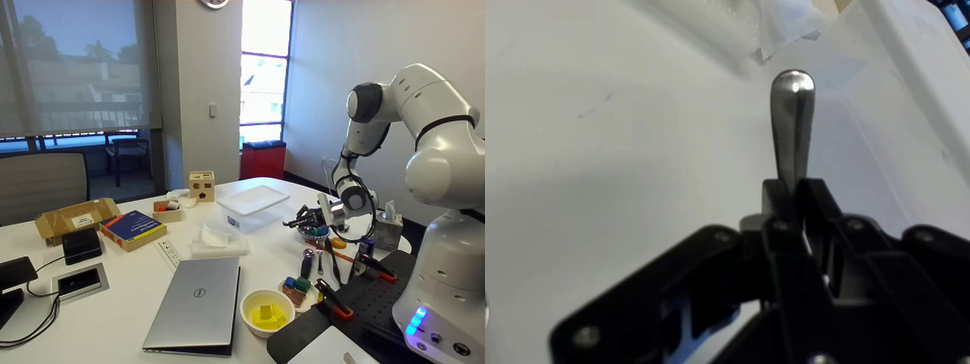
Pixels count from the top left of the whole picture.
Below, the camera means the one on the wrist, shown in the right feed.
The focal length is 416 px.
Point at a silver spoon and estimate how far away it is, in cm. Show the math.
Pixel: (793, 126)
Edge pixels: (792, 70), (792, 193)
Span in the image = 193 - 70 = 123 px
Physical span ≈ 5.0 cm
Distance from the camera = focal length * physical span / span in the image = 416 * 5.0 / 123 = 16.9 cm
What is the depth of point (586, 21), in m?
0.265
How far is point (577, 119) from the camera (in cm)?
22.5
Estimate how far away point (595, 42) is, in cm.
26.1
